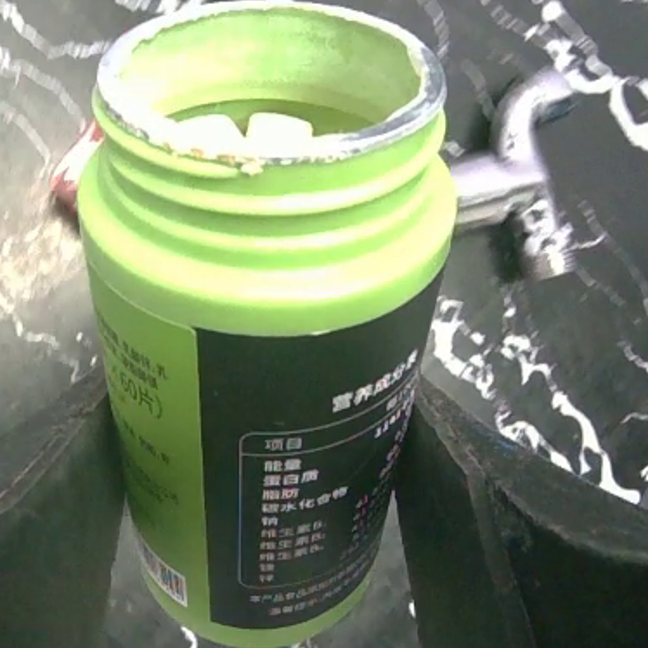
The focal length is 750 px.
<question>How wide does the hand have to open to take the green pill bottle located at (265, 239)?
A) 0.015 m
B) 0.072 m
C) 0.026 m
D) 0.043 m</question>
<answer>D</answer>
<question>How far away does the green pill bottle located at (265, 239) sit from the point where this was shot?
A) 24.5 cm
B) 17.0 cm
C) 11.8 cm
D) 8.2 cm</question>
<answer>D</answer>
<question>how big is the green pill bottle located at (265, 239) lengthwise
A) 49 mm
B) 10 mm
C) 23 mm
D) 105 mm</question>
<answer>D</answer>
